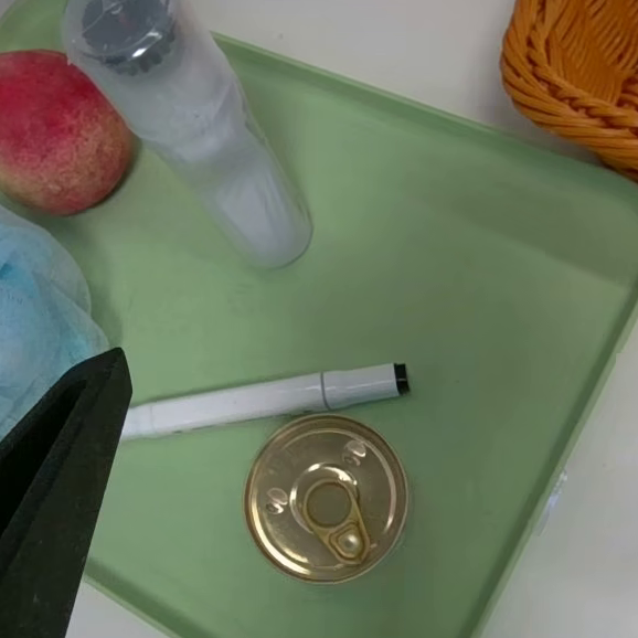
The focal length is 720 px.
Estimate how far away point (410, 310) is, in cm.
33.0
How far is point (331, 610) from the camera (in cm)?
30.5
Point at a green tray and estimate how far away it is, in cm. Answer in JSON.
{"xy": [472, 274], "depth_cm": 32.8}
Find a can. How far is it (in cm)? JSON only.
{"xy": [326, 487], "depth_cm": 28.5}
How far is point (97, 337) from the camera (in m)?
0.338
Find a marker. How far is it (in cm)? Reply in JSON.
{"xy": [330, 390], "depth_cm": 31.3}
